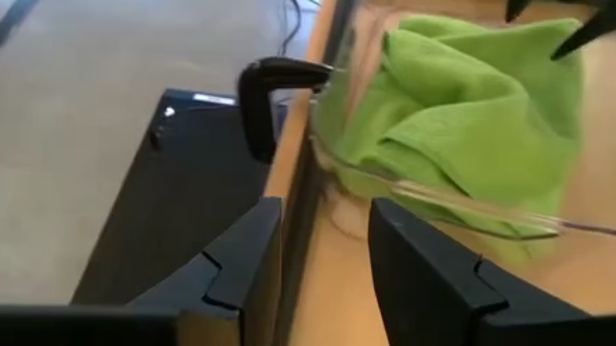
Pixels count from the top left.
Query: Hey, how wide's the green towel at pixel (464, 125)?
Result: 5.3 in.
